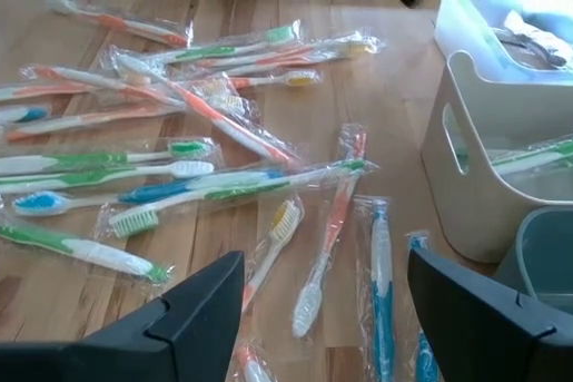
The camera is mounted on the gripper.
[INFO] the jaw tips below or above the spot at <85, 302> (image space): above
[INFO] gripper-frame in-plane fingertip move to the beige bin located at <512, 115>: right: 16.9 cm, up: 1.6 cm
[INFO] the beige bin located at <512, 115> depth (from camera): 30.3 cm
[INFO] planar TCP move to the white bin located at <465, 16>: right: 15.1 cm, up: 10.1 cm
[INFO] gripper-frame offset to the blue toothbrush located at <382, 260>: right: 4.5 cm, down: 6.6 cm, forward: 11.5 cm
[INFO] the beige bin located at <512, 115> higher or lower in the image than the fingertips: higher
